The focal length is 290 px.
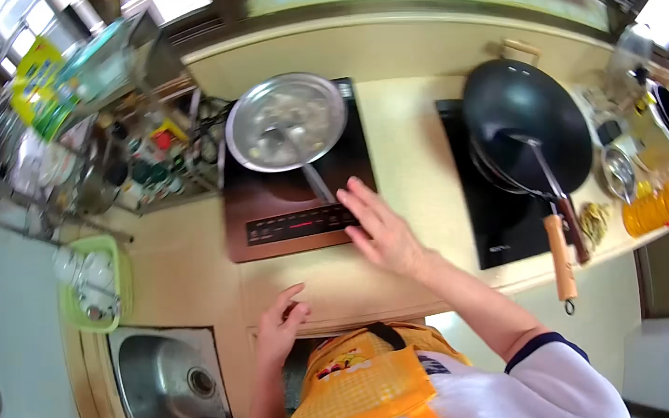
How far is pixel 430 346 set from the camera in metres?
0.39

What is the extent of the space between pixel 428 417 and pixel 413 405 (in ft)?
0.06

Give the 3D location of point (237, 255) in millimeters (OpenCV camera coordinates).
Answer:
(-194, 91, 540)

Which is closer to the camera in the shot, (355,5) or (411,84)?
(355,5)

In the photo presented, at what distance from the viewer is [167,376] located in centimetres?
69.2

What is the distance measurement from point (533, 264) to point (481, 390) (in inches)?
19.48

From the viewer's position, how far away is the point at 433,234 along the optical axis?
0.57 m

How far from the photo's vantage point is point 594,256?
492 millimetres

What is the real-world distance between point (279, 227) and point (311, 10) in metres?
0.46

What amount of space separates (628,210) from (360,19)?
0.91 metres

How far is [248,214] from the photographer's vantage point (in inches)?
21.76

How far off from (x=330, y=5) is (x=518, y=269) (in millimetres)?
713

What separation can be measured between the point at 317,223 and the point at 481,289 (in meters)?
0.31

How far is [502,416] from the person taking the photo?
0.479ft

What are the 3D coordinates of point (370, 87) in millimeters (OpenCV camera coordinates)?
(84, -304, 671)

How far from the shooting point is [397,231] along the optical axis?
0.34m

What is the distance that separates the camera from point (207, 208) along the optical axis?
64.0 cm

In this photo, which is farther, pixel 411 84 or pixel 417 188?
pixel 411 84

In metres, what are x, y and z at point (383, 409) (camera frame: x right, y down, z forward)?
(0.037, 0.169, 0.195)

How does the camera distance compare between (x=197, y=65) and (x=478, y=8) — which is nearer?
(x=478, y=8)

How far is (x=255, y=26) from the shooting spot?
508 millimetres
